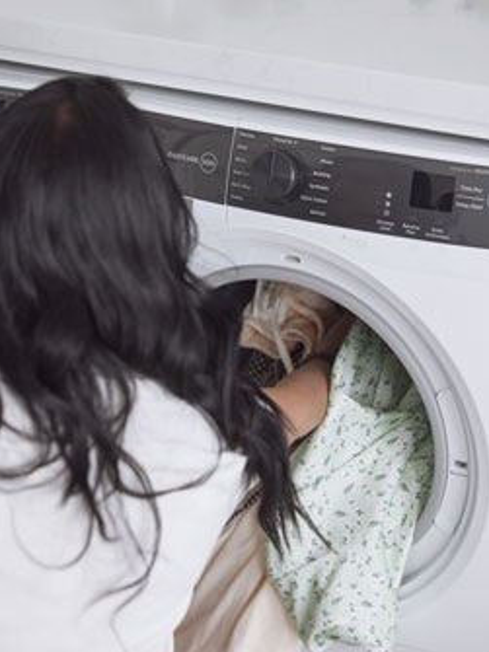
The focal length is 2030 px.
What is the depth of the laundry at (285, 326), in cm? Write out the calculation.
Edge pixels: (248, 303), (331, 339)
Physical size ≈ 12.0 cm
Apparent size = √((331 − 248)² + (339 − 303)²) = 90 px
Distance = focal length × physical size ÷ apparent size = 2030 × 12.0 ÷ 90 = 270.7 cm
